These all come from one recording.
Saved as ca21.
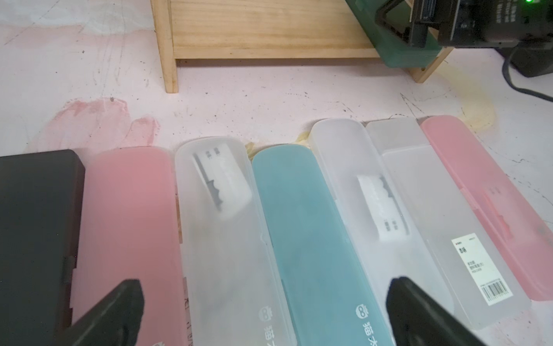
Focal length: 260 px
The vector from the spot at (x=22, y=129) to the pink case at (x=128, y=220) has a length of 6.2 inches.
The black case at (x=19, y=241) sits 7.6 inches from the camera.
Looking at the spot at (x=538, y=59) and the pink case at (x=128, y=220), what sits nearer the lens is the pink case at (x=128, y=220).
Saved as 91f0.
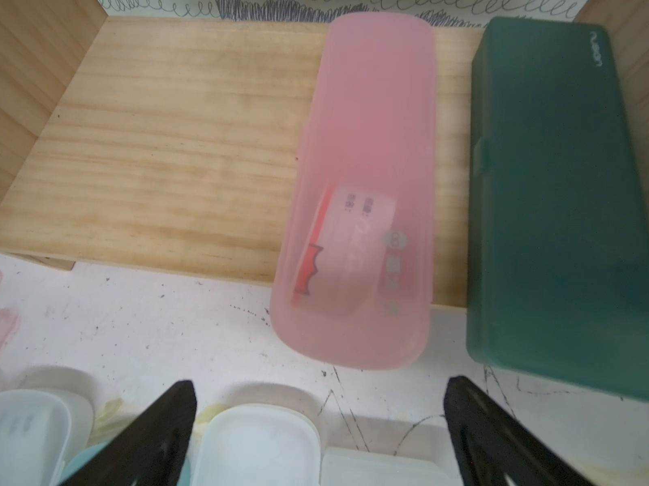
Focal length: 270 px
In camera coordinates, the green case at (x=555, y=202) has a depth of 5.2 inches.
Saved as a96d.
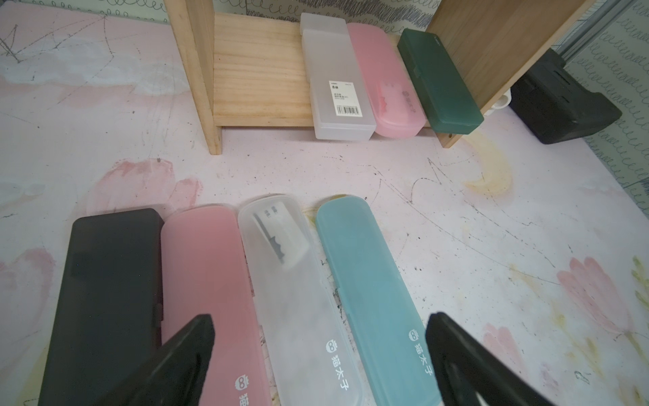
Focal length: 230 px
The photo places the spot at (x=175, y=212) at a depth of 10.4 inches.
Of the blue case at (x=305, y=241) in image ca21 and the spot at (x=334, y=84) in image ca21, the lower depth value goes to the blue case at (x=305, y=241) in image ca21.
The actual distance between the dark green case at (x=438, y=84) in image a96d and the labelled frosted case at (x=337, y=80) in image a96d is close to 6.4 inches.
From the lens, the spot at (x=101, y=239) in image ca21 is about 8.3 inches away.
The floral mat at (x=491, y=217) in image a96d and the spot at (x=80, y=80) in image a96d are 25.0 inches apart.
